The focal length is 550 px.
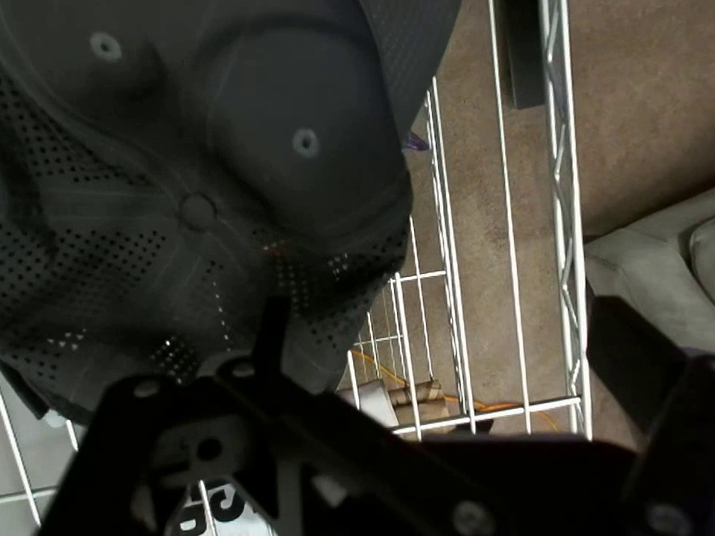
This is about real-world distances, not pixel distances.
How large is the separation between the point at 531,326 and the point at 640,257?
397 mm

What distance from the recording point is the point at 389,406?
0.597 m

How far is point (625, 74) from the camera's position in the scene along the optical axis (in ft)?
3.904

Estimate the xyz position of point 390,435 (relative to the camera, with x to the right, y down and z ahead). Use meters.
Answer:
(0.005, 0.027, 0.089)

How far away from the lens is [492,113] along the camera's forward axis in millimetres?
1274

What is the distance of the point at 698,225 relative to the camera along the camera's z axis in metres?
1.030

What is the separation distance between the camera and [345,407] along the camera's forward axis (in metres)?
0.095

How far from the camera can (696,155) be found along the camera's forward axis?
1239mm

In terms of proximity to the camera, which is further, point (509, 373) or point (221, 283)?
point (509, 373)

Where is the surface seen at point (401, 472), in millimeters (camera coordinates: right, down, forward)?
(6, 29, 79)

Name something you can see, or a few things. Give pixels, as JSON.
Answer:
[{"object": "dark cap", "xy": [160, 201]}]

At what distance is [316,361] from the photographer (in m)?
0.183

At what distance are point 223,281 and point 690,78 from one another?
1334mm

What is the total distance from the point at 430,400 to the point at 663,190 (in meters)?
0.941

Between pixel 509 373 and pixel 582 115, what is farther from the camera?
pixel 509 373

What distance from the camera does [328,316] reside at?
0.182m

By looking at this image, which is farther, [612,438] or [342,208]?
[612,438]

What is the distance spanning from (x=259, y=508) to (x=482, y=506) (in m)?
0.053
